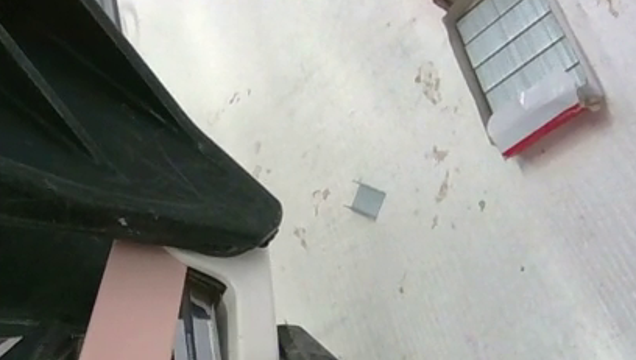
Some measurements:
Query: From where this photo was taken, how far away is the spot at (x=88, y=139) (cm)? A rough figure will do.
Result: 12 cm
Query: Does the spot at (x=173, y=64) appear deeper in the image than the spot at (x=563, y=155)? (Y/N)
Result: Y
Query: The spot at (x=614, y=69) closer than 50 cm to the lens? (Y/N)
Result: Y
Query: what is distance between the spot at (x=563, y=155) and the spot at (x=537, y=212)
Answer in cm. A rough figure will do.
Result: 2 cm
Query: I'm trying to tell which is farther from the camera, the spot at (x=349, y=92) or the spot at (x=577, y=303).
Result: the spot at (x=349, y=92)
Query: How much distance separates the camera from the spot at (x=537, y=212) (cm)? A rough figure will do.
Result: 27 cm
